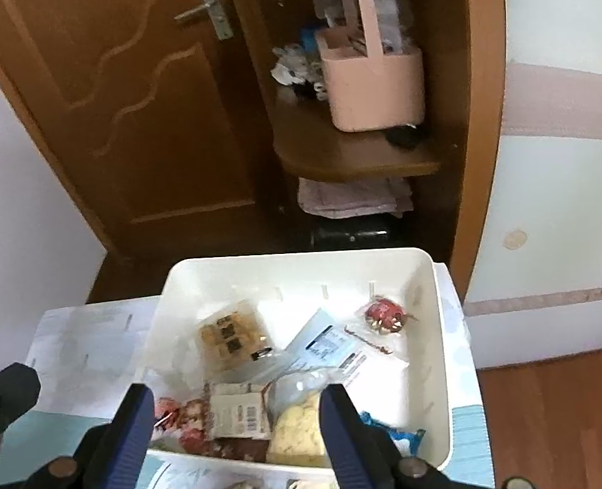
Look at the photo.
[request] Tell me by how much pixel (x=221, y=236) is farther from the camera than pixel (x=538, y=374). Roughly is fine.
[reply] Just about 53 centimetres.
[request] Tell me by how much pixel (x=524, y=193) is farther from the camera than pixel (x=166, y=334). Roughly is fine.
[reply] Just about 15 centimetres.
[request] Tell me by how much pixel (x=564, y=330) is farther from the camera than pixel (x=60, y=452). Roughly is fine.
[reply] Just about 50 centimetres.
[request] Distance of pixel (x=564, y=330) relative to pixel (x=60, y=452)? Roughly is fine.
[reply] It comes to 117 centimetres.
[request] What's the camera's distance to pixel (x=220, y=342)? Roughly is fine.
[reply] It's 42 centimetres away.
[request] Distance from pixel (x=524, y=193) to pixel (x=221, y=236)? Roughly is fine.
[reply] approx 117 centimetres
